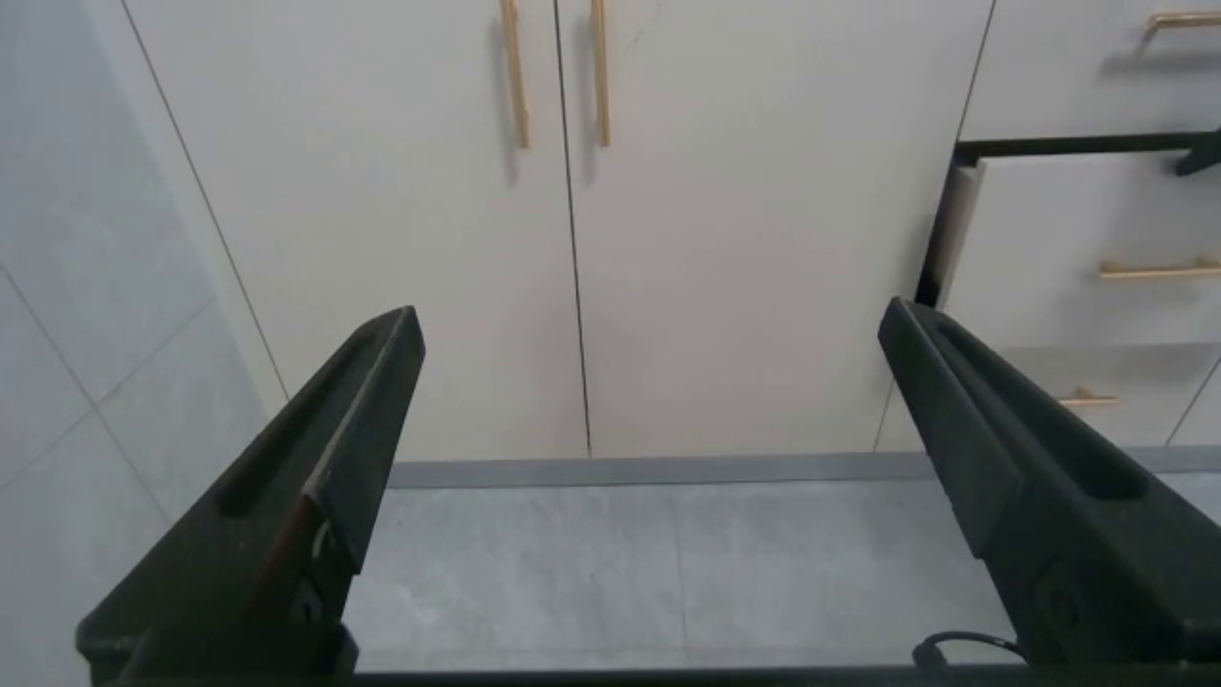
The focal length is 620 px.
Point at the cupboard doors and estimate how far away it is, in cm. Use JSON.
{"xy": [765, 191], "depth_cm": 66.4}
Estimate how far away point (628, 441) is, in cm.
88.5
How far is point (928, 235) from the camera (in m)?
0.694
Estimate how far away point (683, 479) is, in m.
0.988
